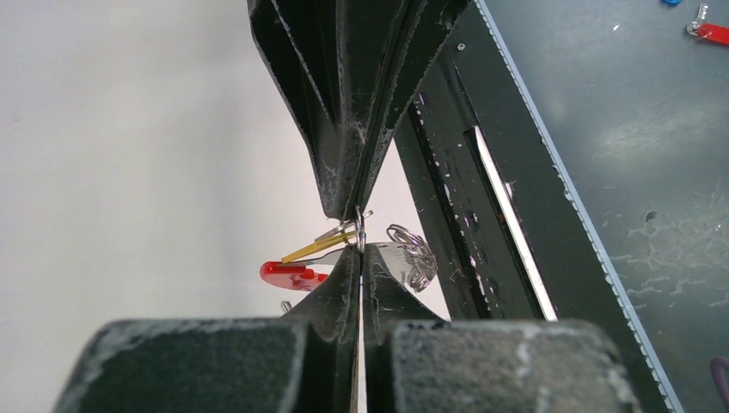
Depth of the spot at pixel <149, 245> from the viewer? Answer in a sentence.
The distance from the camera to the spot at pixel <149, 245> is 39.7 centimetres.
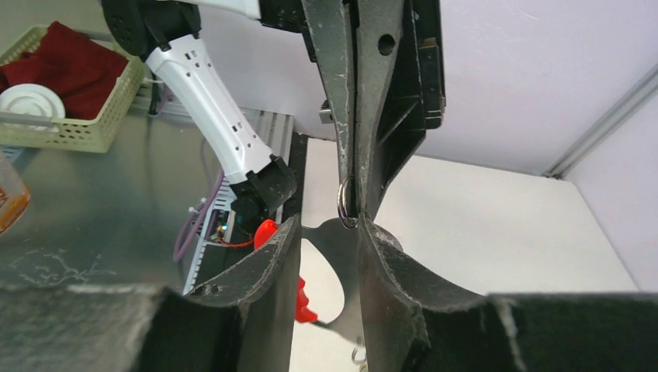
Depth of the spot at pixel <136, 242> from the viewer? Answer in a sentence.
The distance from the camera to the spot at pixel <136, 242> is 52.2 centimetres.
